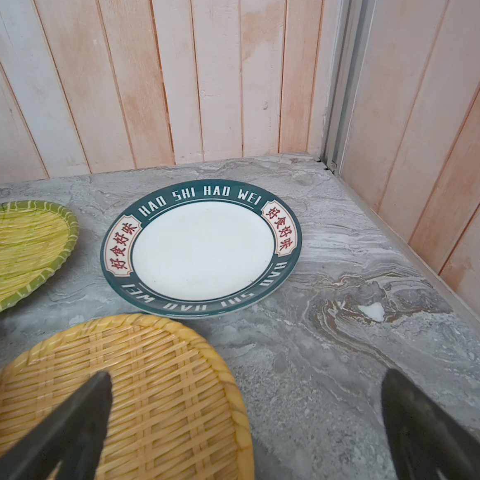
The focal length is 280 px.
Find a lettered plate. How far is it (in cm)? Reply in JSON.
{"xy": [202, 247], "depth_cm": 31.9}
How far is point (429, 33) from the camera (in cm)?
31.2
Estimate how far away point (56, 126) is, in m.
0.418
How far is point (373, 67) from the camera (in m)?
0.402
